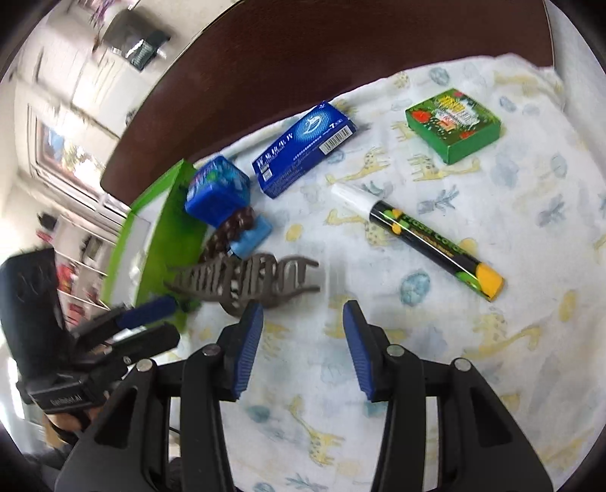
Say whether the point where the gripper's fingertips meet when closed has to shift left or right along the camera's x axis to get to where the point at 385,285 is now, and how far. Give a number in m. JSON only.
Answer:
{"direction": "right", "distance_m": 0.049}

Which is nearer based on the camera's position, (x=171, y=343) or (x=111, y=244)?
(x=171, y=343)

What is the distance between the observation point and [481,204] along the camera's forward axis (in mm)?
119

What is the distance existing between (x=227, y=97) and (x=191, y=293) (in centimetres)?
22.1

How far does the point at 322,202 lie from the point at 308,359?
0.124 meters

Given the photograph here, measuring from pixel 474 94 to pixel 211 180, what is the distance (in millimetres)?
269

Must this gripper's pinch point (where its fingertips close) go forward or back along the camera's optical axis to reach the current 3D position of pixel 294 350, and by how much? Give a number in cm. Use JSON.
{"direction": "forward", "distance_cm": 2.4}

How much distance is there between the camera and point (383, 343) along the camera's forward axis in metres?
0.082

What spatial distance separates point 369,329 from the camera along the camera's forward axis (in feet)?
0.296

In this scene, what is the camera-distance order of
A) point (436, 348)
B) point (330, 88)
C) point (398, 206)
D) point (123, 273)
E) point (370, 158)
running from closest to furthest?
point (436, 348) < point (398, 206) < point (370, 158) < point (330, 88) < point (123, 273)

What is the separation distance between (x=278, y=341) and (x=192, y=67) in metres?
0.292

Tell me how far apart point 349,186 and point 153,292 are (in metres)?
0.218

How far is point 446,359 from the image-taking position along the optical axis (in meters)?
0.100

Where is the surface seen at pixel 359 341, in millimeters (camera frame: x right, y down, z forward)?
(21, 37, 85)

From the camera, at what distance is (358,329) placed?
9.1cm

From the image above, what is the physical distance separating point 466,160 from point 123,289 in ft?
1.873

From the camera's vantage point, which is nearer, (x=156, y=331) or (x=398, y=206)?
(x=156, y=331)

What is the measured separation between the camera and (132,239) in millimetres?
402

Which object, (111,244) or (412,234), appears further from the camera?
(111,244)

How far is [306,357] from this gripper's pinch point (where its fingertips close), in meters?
0.042

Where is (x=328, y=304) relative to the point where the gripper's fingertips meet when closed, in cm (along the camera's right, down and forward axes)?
(1.5, 0.2, 2.5)

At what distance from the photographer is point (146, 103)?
21.6 centimetres

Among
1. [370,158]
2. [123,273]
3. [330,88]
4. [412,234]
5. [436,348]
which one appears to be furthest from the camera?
[123,273]

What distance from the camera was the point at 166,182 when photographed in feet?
0.983

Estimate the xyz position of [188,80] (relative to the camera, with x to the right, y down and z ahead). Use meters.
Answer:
(-0.136, -0.196, 0.194)

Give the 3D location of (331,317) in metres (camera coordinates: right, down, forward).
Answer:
(0.018, 0.046, 0.149)

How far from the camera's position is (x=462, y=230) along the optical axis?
0.401 ft
